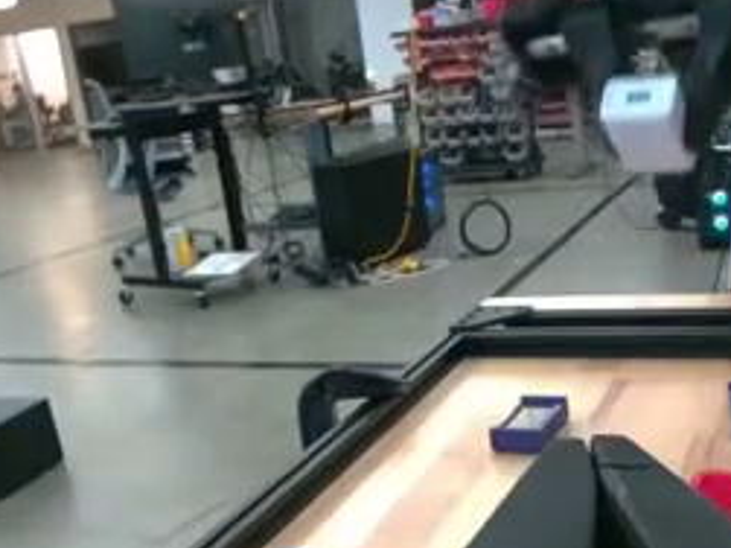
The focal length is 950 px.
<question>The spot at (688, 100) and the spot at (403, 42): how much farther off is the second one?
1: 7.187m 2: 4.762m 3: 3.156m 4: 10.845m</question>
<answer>2</answer>
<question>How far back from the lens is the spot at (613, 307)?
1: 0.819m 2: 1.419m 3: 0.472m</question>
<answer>1</answer>
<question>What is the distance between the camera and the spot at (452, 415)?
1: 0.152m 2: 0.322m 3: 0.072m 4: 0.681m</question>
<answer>4</answer>
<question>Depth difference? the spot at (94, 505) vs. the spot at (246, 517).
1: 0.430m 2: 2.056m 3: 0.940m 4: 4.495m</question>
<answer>2</answer>
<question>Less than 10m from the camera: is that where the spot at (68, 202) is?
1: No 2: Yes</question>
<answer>2</answer>
